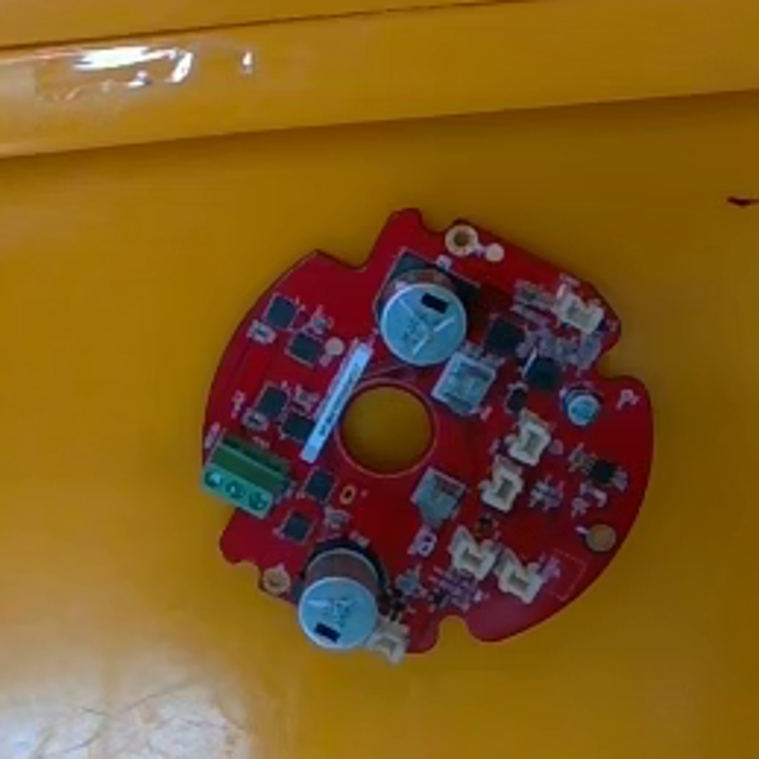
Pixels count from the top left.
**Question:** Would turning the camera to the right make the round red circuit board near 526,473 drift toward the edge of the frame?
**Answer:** no

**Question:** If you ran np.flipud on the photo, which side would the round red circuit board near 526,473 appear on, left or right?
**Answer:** right

